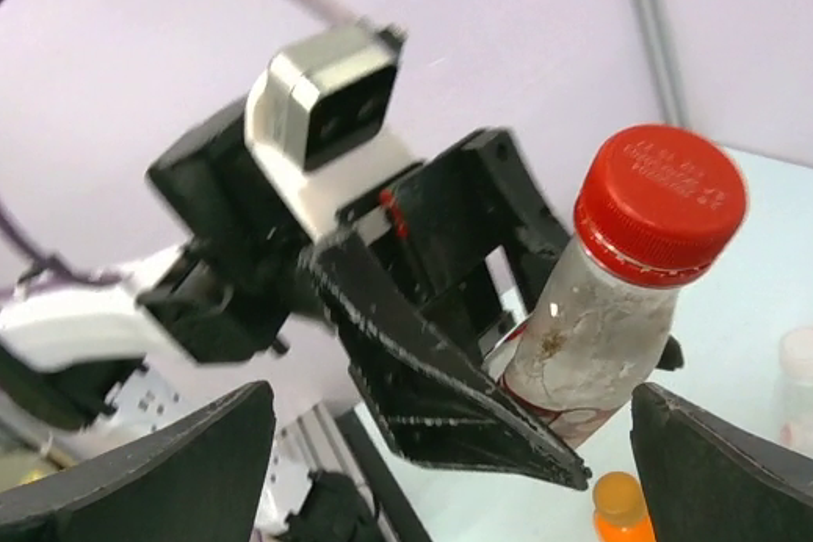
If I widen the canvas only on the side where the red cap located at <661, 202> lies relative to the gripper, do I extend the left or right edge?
right
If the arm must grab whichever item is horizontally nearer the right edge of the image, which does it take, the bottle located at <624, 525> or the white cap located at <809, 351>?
the white cap
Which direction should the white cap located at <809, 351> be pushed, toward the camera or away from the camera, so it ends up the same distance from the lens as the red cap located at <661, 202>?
toward the camera
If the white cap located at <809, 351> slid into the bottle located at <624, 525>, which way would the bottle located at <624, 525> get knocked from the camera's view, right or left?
left
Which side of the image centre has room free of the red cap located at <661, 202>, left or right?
left
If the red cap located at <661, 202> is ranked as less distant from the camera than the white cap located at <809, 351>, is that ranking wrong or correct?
correct
